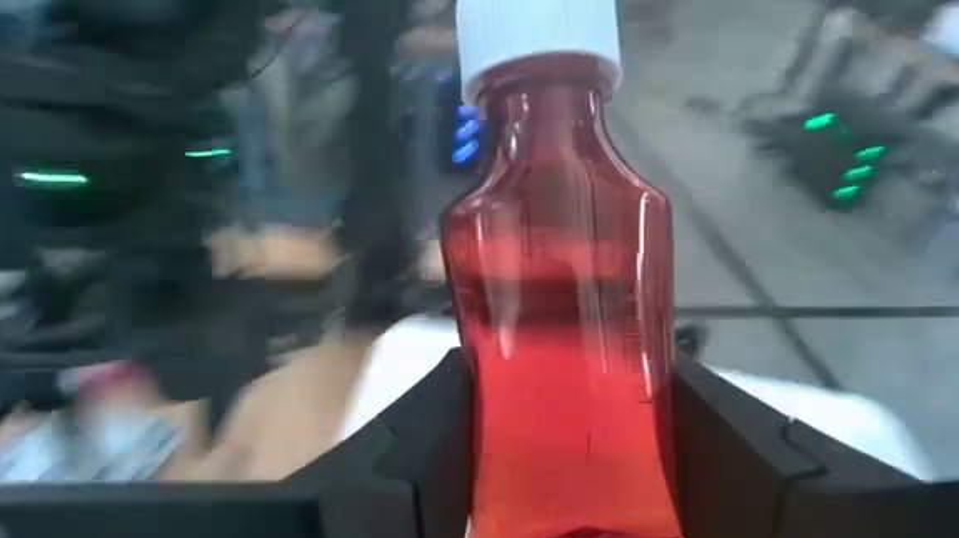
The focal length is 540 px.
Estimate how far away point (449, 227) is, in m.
0.095
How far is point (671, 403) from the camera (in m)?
0.090
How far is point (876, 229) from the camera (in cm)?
290.5
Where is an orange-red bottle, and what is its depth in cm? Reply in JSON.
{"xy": [559, 232], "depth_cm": 8.8}
